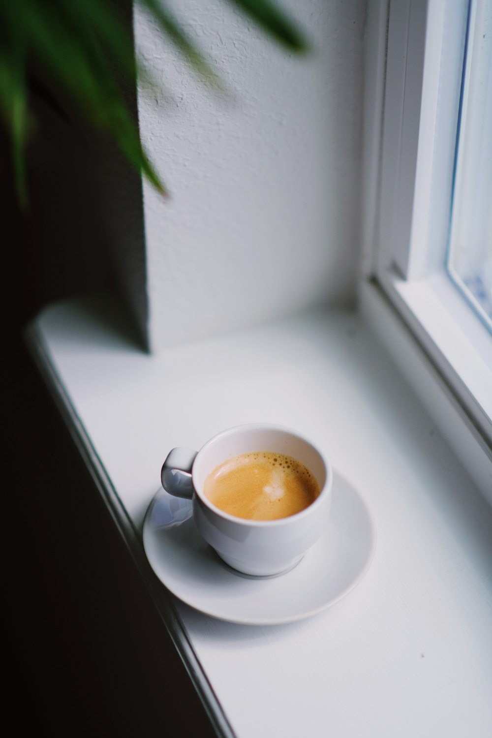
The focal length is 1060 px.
1. 30 mm wide hole, the espresso cup at x=242, y=531 pass or not
Write 1 for yes and 0 for no.
0
2. How wide does the cup rim at x=276, y=520 measure?
72 mm
3. need width of the white saucer at x=260, y=593
118 mm
4. How far back from the lens is the white saucer at x=260, y=593?
567 mm
5. distance camera the espresso cup at x=242, y=531
536 mm
